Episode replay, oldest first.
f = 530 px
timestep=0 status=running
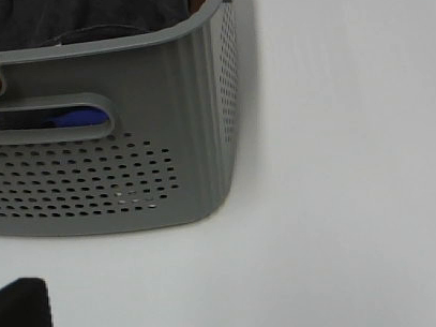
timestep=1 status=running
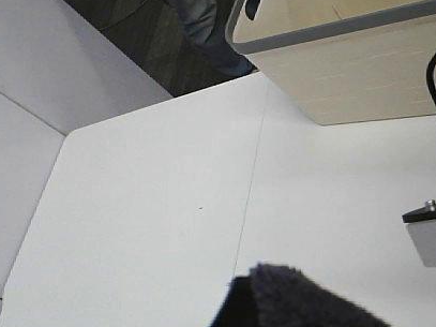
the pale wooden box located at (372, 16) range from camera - 22.3 inches
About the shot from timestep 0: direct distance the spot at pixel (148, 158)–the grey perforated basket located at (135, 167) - 0.5 inches
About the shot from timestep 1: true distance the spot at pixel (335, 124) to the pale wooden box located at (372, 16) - 9.6 inches
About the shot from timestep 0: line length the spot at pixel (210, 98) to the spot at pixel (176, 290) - 5.9 inches
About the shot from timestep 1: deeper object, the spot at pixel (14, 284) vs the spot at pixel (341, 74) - The spot at pixel (14, 284)
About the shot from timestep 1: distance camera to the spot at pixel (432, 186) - 25.2 inches
